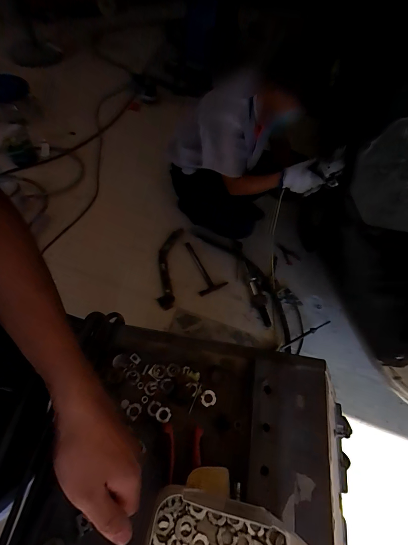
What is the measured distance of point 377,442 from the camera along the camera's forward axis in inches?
50.65

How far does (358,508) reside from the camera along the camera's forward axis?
1.198m

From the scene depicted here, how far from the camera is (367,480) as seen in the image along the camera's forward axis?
4.039 ft

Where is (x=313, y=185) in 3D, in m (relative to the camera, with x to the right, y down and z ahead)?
(0.489, -0.387, 1.335)

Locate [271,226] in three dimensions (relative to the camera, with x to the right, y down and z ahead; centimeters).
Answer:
(35.2, -23.7, 154.9)

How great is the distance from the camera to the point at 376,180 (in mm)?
1003

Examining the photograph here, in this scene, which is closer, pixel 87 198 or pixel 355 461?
pixel 355 461

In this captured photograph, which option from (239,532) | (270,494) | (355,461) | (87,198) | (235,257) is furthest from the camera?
(87,198)

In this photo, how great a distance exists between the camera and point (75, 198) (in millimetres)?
1818

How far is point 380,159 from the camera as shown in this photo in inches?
38.89

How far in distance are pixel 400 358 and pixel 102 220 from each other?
5.301 ft

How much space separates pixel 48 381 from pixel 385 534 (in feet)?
5.086

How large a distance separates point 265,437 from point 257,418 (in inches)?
0.98

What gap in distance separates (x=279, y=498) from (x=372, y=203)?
944mm

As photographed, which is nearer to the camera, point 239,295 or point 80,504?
point 80,504

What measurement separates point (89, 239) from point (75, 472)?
5.335 feet

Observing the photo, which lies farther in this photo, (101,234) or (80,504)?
(101,234)

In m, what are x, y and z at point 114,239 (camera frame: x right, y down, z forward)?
(-0.517, -0.189, 1.735)

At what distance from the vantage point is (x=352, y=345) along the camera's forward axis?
135.9 centimetres

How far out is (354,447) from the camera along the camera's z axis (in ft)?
4.160

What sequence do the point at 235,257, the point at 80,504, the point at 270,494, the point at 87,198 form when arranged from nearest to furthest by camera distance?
1. the point at 80,504
2. the point at 270,494
3. the point at 235,257
4. the point at 87,198

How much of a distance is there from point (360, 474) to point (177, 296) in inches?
42.84

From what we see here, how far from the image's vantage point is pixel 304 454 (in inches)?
16.58
